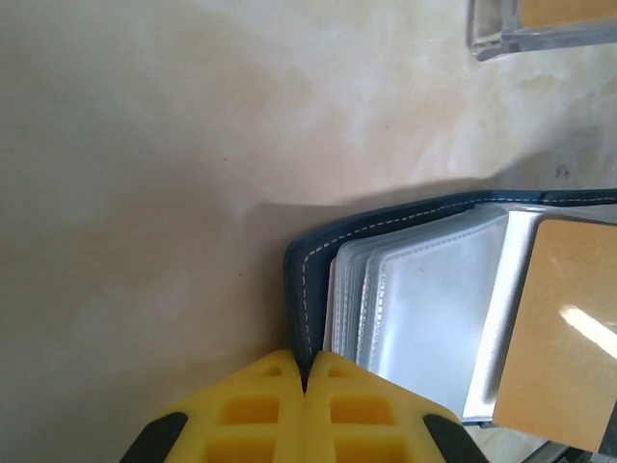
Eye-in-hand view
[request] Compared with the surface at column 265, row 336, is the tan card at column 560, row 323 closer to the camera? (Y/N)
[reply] N
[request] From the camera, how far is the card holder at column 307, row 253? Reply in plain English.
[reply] The z-distance from the camera to the card holder at column 307, row 253 is 8 centimetres.
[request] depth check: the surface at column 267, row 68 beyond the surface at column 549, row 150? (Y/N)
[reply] N
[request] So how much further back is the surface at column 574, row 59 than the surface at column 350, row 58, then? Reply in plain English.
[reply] The front-to-back separation from the surface at column 350, row 58 back to the surface at column 574, row 59 is 5 centimetres.
